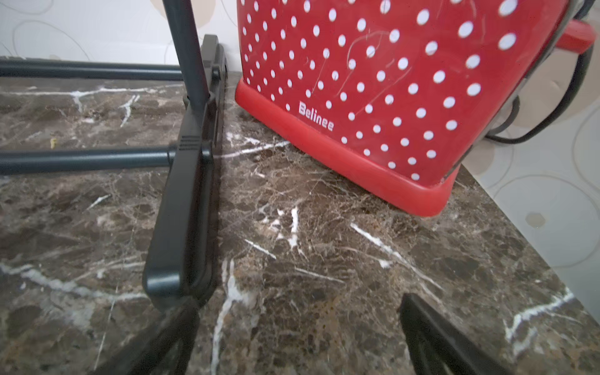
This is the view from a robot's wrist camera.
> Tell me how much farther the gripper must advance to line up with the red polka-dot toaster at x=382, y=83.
The red polka-dot toaster at x=382, y=83 is 0.109 m ahead.
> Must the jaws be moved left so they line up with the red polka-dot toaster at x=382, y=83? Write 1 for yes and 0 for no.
0
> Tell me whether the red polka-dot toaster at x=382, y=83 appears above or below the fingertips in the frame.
In the frame, the red polka-dot toaster at x=382, y=83 is above the fingertips.
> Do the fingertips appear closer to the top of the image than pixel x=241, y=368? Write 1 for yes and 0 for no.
1.
